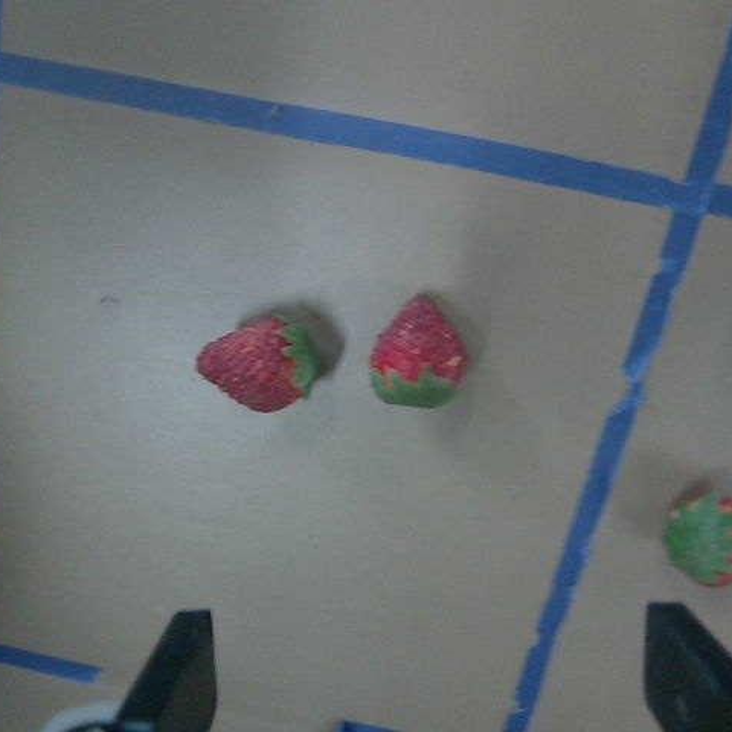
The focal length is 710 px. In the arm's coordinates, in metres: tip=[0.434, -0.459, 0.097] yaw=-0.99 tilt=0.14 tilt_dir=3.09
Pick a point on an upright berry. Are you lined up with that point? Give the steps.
Upright berry: at (417, 354)
Going straight down, the gripper lands at: (429, 464)
Offset right in the image ≈ -0.003 m
Offset up in the image ≈ 0.048 m
Image right, in the arm's axes = (cos(yaw), sin(yaw)) = (cos(-0.99), sin(-0.99)) = (0.549, -0.836)
Image up, in the arm's axes = (-sin(yaw), cos(yaw)) = (0.836, 0.549)
Move = offset right * image right + offset up * image up = -0.003 * (0.549, -0.836) + 0.048 * (0.836, 0.549) = (0.038, 0.029) m
New position = tip + move = (0.434, -0.459) + (0.038, 0.029) = (0.472, -0.430) m
Distance to move = sqrt(0.038^2 + 0.029^2) = 0.048 m
Lined up (within 0.02 m)? 0.048 >= 0.02, so no
